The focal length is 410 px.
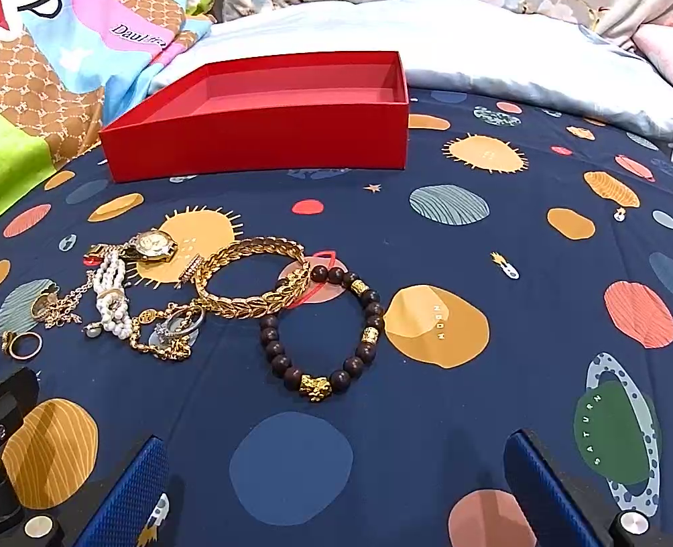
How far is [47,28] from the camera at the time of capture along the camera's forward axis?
429mm

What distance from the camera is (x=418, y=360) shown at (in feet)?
0.53

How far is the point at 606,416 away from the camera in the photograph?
0.13 meters

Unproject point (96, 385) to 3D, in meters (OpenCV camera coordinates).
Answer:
(-0.106, 0.046, 0.156)

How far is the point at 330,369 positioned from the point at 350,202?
0.13 meters

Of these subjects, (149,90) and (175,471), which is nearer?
(175,471)

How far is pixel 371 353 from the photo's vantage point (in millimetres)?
159

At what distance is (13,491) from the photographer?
0.254 ft

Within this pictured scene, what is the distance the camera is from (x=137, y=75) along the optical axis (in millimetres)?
495

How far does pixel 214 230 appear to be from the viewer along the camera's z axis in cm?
23.9

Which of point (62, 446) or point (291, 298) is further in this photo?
point (291, 298)

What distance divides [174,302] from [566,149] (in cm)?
35.4

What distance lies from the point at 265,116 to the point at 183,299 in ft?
0.47

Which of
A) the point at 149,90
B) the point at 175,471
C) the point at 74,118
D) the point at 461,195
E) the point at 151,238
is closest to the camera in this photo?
the point at 175,471

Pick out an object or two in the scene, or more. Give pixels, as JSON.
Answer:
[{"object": "dark wooden bead bracelet", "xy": [322, 331]}, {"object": "broad gold chain bracelet", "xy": [250, 281]}]

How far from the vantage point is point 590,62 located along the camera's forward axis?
0.70m

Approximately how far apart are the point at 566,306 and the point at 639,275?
7.0 centimetres

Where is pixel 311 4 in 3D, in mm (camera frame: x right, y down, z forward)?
(-73, -791, 1028)
